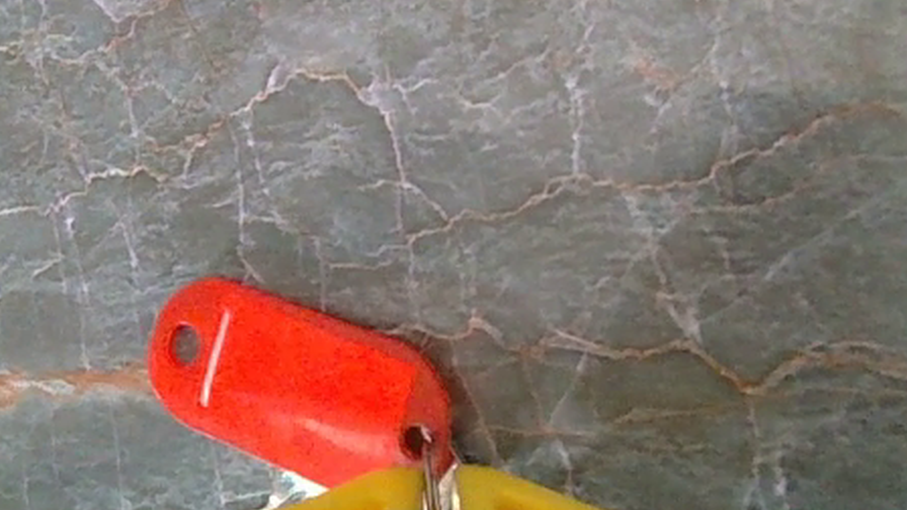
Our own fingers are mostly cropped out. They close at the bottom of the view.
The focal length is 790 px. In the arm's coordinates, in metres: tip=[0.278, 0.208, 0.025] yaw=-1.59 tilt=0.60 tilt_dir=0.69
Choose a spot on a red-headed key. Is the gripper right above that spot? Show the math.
Red-headed key: pixel (300, 385)
Going straight down, the gripper lands at: (466, 482)
Gap right in the picture ≈ -0.020 m
Gap up in the picture ≈ 0.012 m
Picture right, in the arm's axes = (cos(yaw), sin(yaw)) = (cos(-1.59), sin(-1.59)) = (-0.019, -1.000)
Picture up, in the arm's axes = (-sin(yaw), cos(yaw)) = (1.000, -0.019)
Move = gap right × picture right + gap up × picture up = -0.020 × (-0.019, -1.000) + 0.012 × (1.000, -0.019) = (0.012, 0.020) m
New position = tip + move = (0.278, 0.208) + (0.012, 0.020) = (0.290, 0.228) m
Length of the move = √(0.012² + 0.020²) = 0.023 m
Lined up (within 0.02 m)? 0.023 ≥ 0.02, so no
